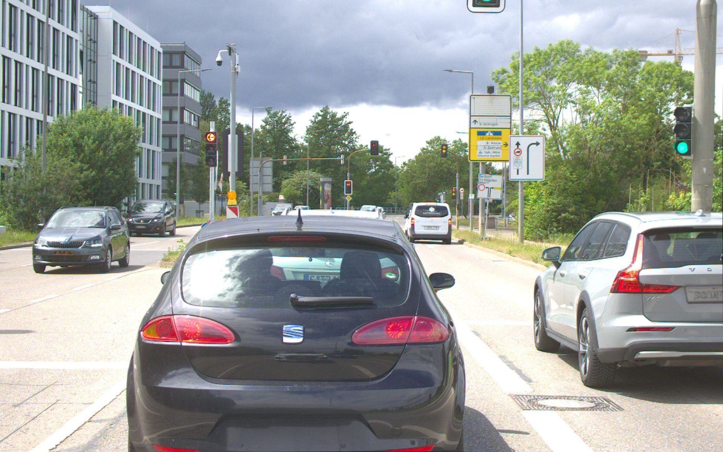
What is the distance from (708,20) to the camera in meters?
22.1

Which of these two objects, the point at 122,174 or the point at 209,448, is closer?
the point at 209,448

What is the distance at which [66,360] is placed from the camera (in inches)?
493

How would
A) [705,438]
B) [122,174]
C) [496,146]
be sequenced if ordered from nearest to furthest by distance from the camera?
[705,438]
[122,174]
[496,146]

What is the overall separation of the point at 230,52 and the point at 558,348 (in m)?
26.9

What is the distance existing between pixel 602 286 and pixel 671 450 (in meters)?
2.82

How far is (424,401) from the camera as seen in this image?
6.12 meters

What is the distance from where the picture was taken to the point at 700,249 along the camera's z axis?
1160 cm

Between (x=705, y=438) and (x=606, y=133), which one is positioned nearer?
(x=705, y=438)

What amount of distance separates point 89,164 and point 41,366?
141ft

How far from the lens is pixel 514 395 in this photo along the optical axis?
34.4 ft

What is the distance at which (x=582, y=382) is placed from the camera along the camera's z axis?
36.8ft

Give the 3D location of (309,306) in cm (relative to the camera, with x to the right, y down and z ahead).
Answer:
(-26, 44, 671)

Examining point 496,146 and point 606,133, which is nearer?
point 496,146

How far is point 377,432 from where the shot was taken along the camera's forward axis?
19.9ft

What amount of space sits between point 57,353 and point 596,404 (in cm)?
573

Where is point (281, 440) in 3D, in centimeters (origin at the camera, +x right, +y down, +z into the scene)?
(-36, 102, 604)

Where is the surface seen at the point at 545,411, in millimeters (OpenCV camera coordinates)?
(1388, 1411, 9624)

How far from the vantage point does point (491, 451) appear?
809cm

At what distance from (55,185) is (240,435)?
46782mm

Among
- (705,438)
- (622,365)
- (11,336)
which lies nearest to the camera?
(705,438)

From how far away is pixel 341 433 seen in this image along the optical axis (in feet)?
19.9

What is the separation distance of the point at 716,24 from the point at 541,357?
1080 centimetres
